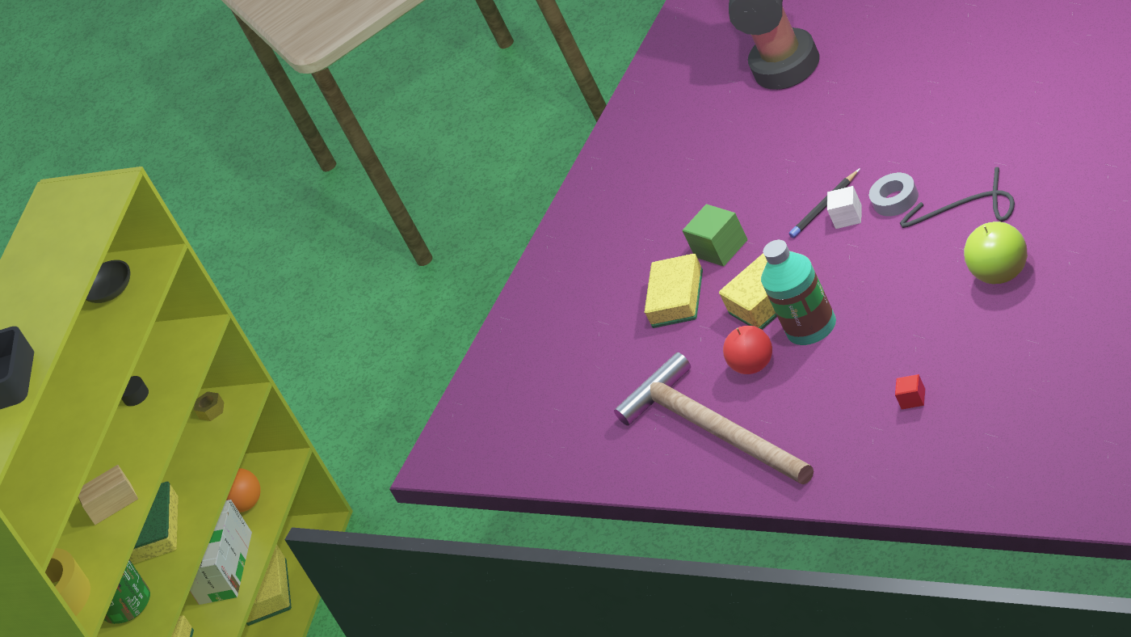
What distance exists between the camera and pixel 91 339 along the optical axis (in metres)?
5.065

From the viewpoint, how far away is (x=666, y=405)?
4415 mm

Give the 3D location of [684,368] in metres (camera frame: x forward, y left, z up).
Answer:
(4.455, -0.148, -0.062)

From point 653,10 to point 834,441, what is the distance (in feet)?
6.572

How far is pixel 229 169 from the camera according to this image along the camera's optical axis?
6299mm

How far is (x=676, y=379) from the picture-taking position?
4.455 meters

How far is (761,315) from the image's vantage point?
4.463 m

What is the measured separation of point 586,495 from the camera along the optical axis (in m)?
4.378

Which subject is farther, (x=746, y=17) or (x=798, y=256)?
(x=746, y=17)

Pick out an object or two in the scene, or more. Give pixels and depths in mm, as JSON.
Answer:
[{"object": "bottle", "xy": [796, 295], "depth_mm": 4368}]

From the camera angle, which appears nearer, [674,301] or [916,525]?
[916,525]

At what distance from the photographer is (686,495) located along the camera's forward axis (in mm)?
4312

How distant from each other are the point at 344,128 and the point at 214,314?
22.30 inches

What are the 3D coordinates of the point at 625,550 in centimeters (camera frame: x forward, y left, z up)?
(522.6, -8.8, -33.9)

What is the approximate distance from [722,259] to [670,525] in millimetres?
750

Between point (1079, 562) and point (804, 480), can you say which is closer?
point (804, 480)

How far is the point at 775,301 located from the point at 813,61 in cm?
53.1

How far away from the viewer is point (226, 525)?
5.250 meters
